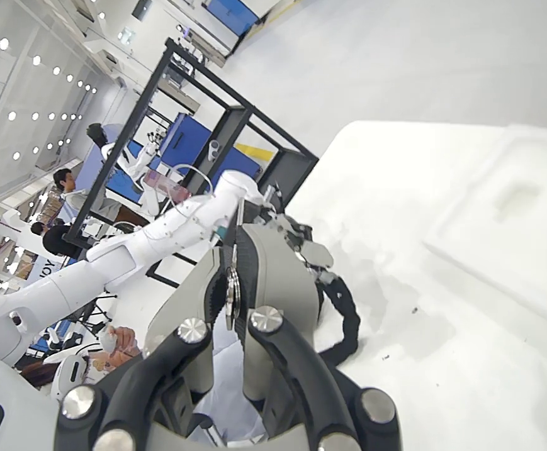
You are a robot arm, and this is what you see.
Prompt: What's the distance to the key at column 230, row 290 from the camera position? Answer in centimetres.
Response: It's 11 centimetres away.

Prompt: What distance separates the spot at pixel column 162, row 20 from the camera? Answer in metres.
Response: 5.78 metres.

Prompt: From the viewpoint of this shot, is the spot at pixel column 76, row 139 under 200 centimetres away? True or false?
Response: False

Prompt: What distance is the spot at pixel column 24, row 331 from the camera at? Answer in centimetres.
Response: 47 centimetres, roughly.

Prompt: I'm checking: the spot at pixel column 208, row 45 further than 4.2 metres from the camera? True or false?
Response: True

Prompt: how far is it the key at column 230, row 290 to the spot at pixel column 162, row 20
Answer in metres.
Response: approx 7.30 metres

